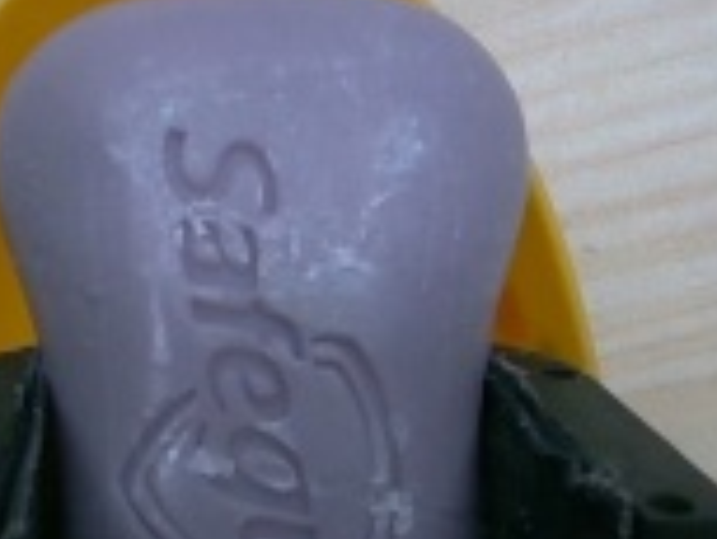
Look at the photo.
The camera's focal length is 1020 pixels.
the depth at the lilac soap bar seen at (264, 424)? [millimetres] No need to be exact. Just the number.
76
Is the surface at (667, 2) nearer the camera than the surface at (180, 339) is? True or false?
False
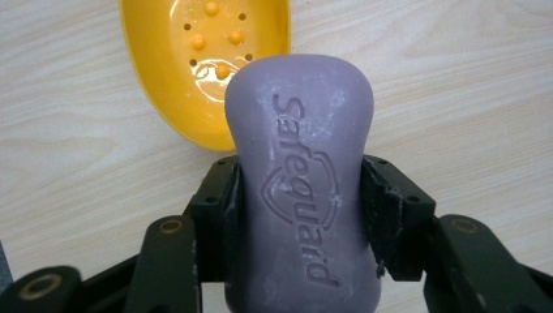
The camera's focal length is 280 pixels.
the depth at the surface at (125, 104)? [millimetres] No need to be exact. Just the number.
179
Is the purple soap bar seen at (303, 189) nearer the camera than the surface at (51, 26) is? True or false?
True
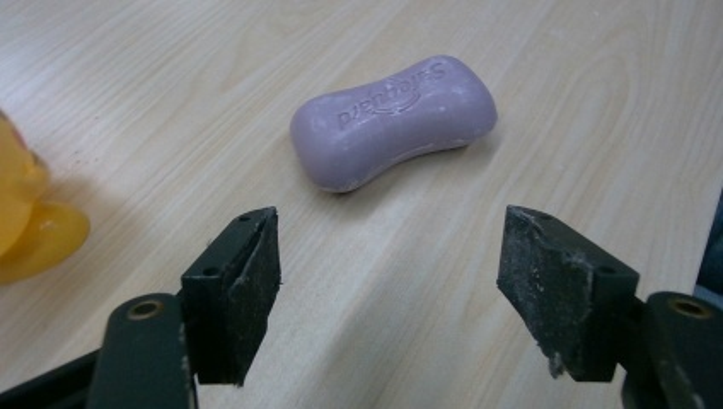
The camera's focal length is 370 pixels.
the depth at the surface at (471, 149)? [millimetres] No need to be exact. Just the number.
183
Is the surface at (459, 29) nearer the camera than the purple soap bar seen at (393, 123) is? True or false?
False
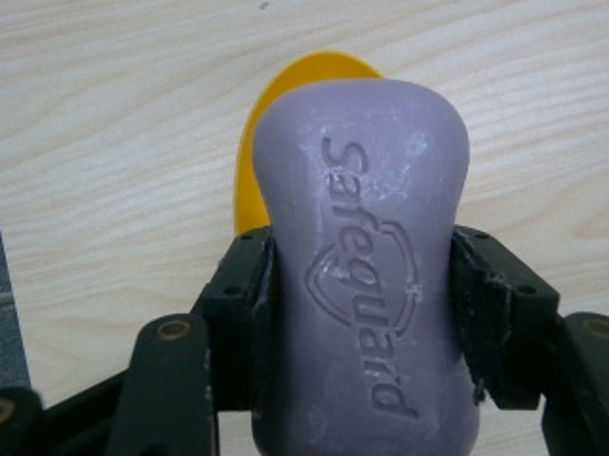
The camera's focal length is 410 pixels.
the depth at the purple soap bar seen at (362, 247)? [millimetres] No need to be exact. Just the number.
79
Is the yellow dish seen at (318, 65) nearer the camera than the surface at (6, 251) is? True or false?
True
